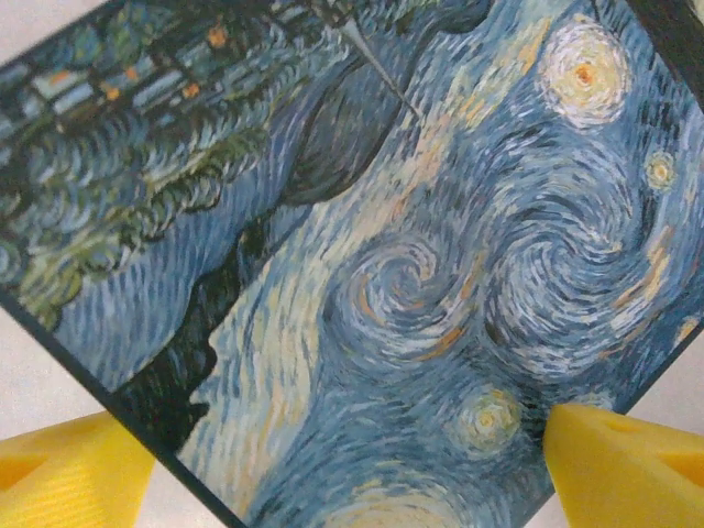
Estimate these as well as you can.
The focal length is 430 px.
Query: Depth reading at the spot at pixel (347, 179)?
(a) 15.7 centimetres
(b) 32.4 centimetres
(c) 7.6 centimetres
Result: c
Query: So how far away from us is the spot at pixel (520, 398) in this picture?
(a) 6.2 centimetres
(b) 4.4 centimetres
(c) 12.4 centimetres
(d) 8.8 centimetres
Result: d
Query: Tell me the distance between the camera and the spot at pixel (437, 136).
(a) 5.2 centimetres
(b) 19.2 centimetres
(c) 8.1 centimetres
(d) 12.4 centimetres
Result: c
